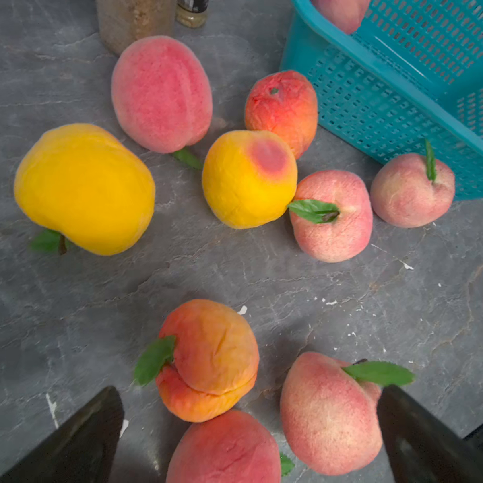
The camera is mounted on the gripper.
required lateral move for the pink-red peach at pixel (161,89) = left
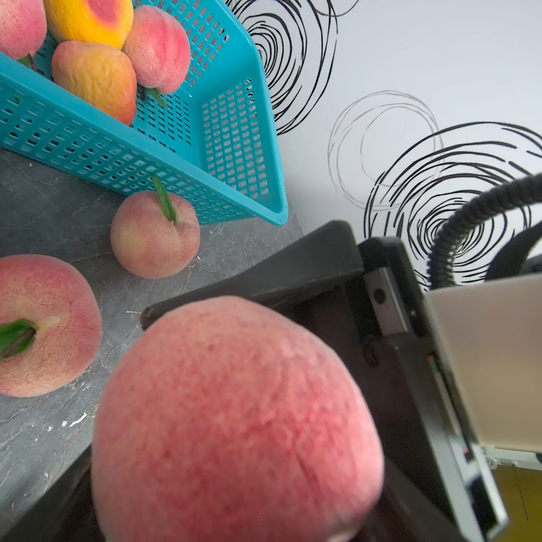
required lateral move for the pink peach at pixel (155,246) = left
